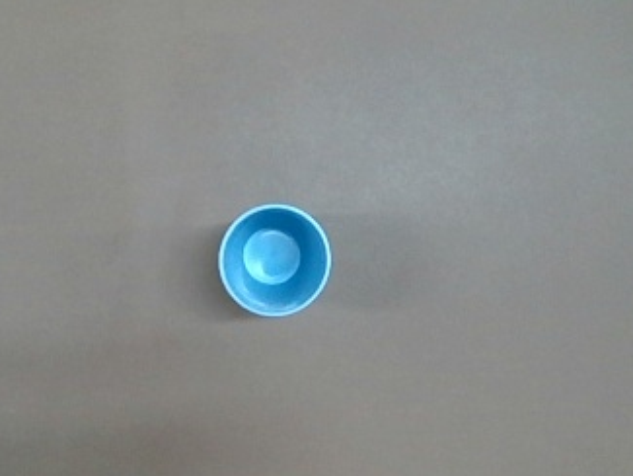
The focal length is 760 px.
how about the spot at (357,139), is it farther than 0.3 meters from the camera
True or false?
true
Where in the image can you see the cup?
(275,262)
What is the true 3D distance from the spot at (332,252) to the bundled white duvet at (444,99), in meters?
not in frame
